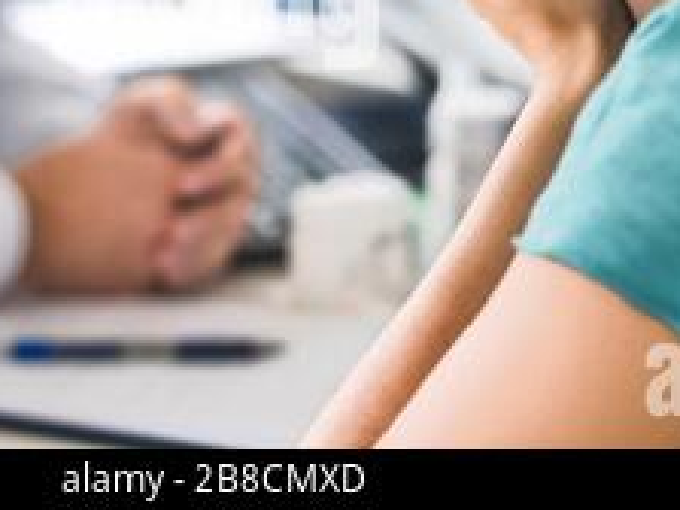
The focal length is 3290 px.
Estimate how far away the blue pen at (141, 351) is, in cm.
171.6
